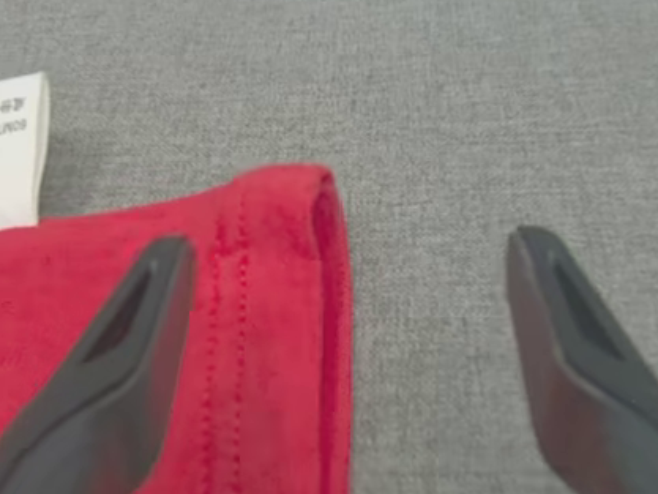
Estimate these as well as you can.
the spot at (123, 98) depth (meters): 0.190
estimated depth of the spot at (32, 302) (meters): 0.155
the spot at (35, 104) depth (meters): 0.168
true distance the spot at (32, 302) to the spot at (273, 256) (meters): 0.050
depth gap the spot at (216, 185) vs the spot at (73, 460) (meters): 0.089
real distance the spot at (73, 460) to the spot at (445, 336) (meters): 0.080
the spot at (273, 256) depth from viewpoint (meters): 0.146
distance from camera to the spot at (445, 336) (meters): 0.142
